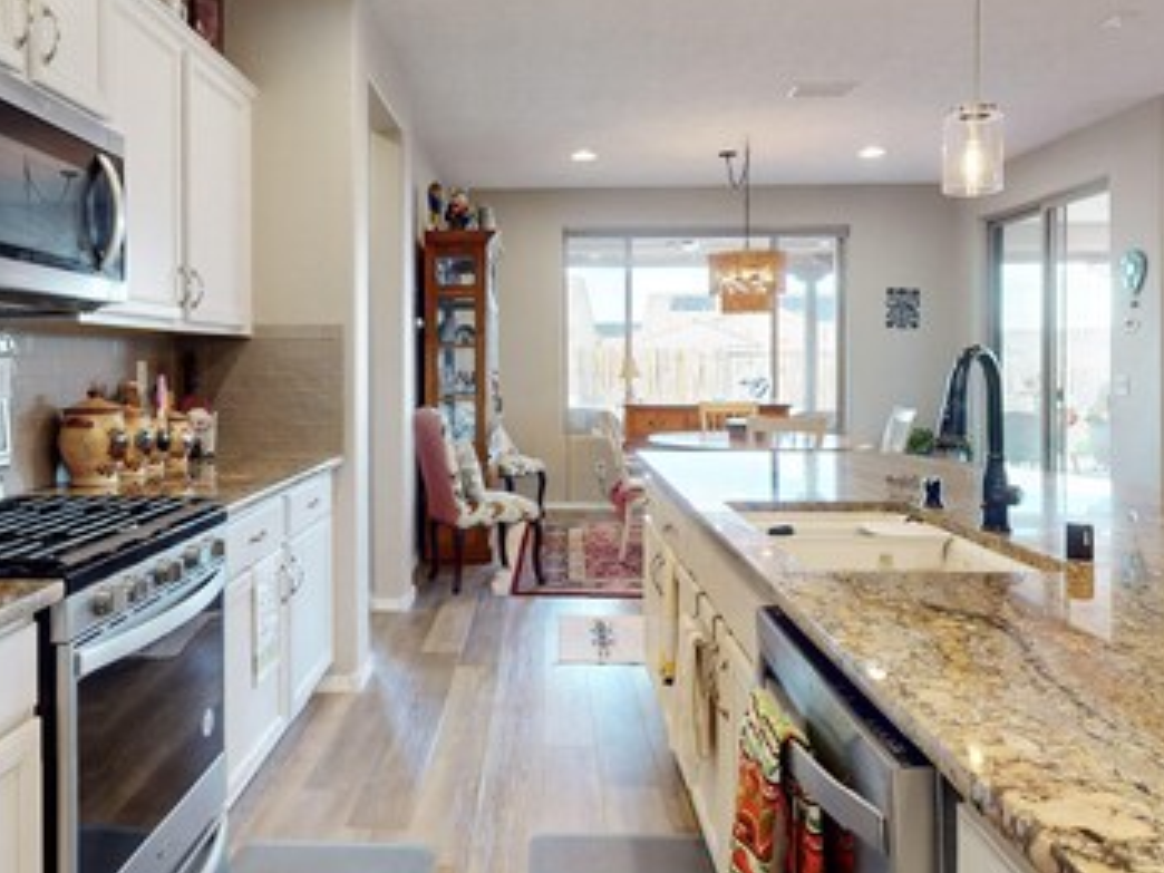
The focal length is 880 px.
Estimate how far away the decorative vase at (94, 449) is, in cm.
239.5
